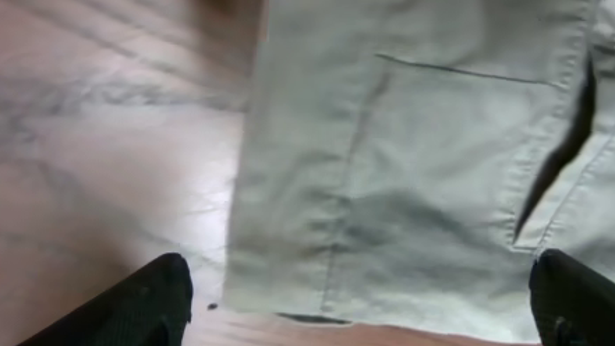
[INFO] the dark open pocket slit located at [561, 165] left or right of hand: right
[INFO] forward gap from the gripper tips along the gripper's pointing direction to the khaki trousers located at [472, 115]: 8.7 centimeters
[INFO] the khaki trousers located at [472, 115] horizontal offset from tool tip: 4.3 centimeters right
